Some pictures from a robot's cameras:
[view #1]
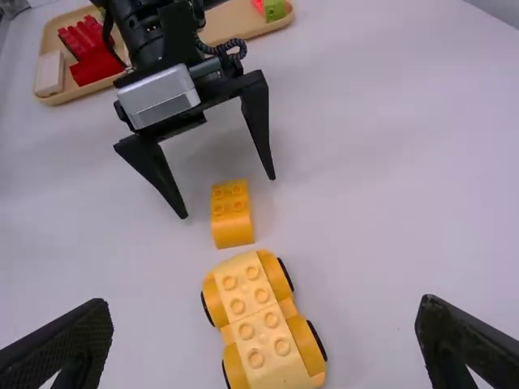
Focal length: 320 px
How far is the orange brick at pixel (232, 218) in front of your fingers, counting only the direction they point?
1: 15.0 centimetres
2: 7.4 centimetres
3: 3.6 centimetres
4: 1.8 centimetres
1

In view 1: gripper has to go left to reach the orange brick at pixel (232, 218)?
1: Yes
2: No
1

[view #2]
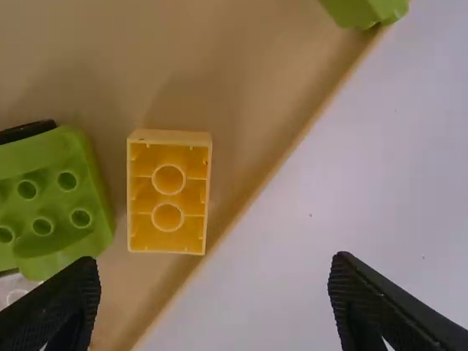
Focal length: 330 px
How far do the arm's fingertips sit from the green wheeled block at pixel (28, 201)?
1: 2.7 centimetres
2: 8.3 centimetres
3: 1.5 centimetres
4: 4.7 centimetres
2

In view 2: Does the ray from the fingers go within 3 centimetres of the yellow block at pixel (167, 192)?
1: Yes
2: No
1

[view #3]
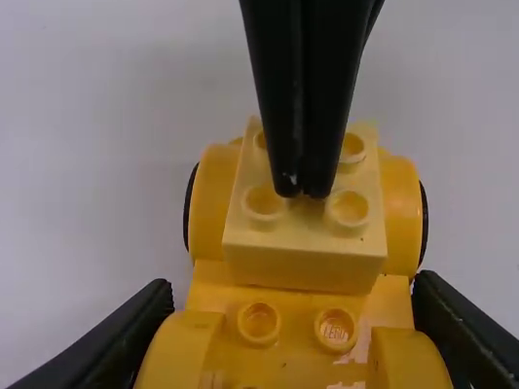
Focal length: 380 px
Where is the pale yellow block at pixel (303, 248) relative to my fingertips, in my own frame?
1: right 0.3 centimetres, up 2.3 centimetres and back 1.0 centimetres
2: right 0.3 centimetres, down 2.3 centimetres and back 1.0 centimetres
1

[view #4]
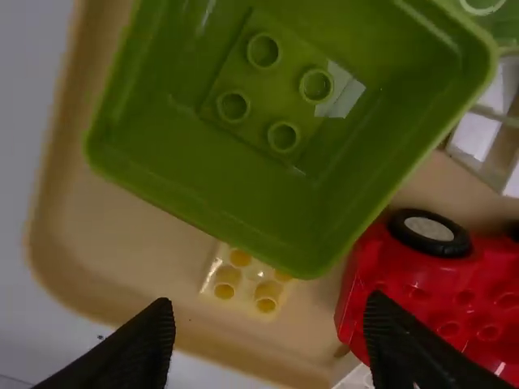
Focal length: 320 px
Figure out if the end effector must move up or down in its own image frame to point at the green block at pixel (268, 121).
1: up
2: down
1

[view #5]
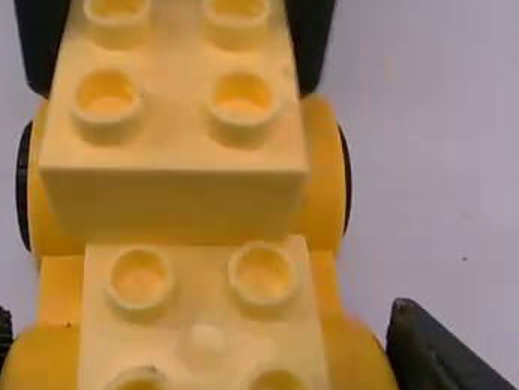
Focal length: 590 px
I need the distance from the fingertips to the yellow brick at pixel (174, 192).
3.3 centimetres

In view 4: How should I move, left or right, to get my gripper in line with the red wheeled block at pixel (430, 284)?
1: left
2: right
2

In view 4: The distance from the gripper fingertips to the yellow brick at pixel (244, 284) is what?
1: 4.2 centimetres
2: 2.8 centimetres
1

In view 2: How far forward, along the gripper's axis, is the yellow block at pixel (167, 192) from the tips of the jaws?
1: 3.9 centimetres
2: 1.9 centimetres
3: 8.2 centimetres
1

